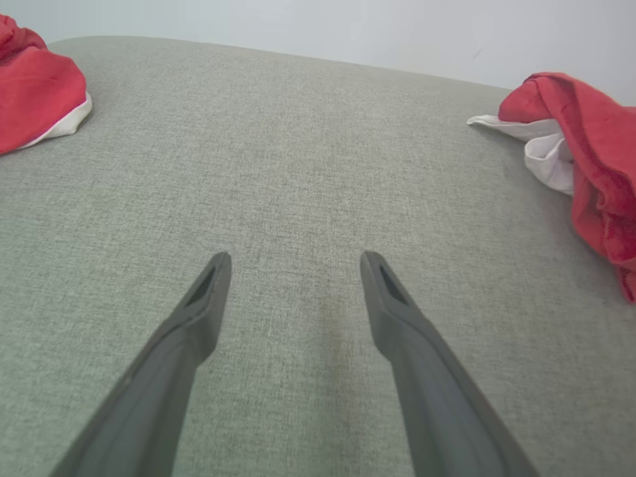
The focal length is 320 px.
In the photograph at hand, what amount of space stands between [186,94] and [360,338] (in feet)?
0.752

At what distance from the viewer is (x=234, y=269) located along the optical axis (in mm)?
150

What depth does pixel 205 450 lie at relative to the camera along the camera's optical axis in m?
0.106

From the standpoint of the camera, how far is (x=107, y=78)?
26.2 centimetres

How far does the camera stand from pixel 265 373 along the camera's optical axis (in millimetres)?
124

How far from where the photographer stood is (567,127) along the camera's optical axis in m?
0.204

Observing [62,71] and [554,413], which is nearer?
[554,413]

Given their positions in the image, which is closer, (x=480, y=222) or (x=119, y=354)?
(x=119, y=354)

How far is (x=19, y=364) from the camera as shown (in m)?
0.111

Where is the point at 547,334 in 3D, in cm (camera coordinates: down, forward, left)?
(4.5, 15.4, -10.8)

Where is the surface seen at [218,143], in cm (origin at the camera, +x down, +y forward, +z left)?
(-6.2, 20.8, 6.5)

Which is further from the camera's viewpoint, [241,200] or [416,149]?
[416,149]

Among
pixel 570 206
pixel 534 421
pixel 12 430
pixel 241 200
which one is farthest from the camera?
pixel 570 206

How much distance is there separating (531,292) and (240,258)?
5.78 inches

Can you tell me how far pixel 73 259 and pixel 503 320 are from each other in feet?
0.674

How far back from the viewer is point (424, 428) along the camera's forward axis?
6.3 centimetres

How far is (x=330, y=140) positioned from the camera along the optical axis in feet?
0.743

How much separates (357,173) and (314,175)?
0.092 ft

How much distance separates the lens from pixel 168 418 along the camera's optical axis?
63 mm

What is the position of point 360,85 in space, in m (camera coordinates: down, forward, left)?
(-0.144, 0.310, -0.040)

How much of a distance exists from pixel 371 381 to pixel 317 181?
115 millimetres

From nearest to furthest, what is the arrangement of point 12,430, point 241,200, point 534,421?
point 12,430 → point 534,421 → point 241,200

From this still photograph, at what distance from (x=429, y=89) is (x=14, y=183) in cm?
34.8
